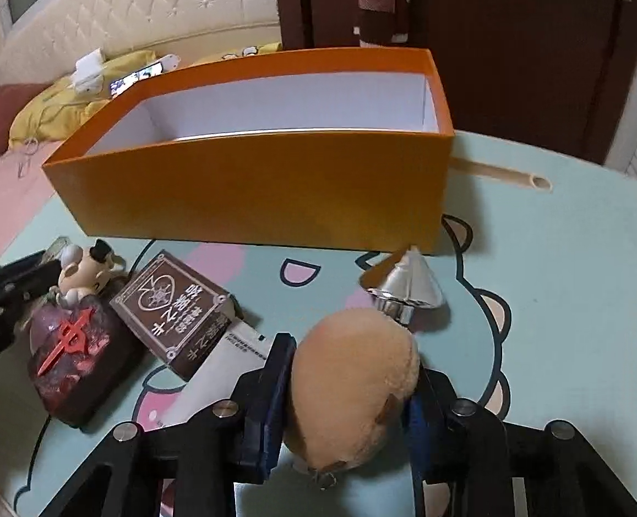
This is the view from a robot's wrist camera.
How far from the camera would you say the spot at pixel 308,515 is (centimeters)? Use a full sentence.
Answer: The range from the camera to the spot at pixel 308,515 is 9.3 centimeters.
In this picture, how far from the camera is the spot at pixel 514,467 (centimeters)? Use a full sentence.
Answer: The depth of the spot at pixel 514,467 is 6.0 centimeters.
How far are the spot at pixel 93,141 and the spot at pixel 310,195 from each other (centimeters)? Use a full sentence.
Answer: The segment joining the spot at pixel 93,141 and the spot at pixel 310,195 has a length of 18.5 centimeters.
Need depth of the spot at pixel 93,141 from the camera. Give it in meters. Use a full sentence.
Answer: Along the camera's viewing axis, the spot at pixel 93,141 is 0.201 meters out.
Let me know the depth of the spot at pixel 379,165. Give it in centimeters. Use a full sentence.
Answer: From where the picture was taken, the spot at pixel 379,165 is about 12.3 centimeters away.
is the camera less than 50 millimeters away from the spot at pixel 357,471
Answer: no
